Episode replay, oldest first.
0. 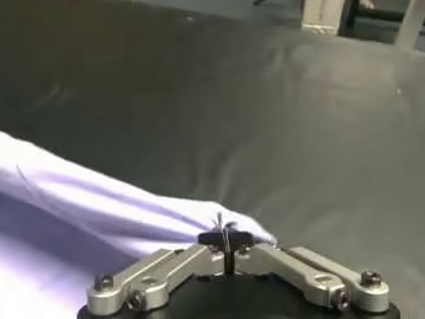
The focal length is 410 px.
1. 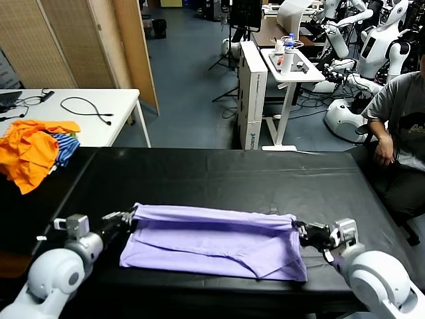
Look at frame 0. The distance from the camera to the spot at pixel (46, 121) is 40.7 cm.
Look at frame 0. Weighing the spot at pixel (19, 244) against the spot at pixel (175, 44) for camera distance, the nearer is the spot at pixel (19, 244).
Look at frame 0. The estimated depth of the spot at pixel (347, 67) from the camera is 48.7 cm.
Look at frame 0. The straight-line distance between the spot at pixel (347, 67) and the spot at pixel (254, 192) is 23.3 cm.
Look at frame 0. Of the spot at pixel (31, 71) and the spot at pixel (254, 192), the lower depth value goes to the spot at pixel (254, 192).
